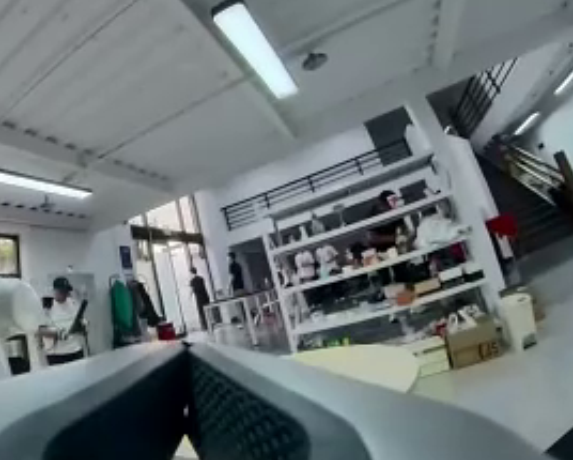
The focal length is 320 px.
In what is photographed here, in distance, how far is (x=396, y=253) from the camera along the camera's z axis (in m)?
3.044

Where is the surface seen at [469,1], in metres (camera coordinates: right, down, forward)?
(1.791, -1.961, 2.453)

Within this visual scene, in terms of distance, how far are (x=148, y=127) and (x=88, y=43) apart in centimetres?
125.1

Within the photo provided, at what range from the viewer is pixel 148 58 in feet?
6.373

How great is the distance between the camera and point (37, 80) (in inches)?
65.03

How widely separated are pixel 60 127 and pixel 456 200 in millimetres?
3756

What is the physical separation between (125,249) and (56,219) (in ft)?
4.501

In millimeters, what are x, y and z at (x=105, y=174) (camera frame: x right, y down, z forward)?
(-1922, -576, 3045)

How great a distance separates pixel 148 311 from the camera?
4925 millimetres

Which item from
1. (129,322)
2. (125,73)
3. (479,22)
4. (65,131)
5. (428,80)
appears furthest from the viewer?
(129,322)

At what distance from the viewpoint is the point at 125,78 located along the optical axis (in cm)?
203.0

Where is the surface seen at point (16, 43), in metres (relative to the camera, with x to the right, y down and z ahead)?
(-1.599, -1.128, 1.295)

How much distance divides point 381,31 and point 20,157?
367.2cm

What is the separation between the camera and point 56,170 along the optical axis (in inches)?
114.69

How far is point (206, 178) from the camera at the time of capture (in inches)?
164.53

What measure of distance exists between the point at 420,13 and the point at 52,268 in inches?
213.20

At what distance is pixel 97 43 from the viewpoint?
1.615m

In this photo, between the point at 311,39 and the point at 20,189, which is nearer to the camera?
the point at 311,39

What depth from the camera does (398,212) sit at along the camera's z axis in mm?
3009

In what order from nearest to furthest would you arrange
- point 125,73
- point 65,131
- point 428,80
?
1. point 125,73
2. point 65,131
3. point 428,80

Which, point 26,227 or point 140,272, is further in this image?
point 140,272

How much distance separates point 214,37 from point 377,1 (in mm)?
1371
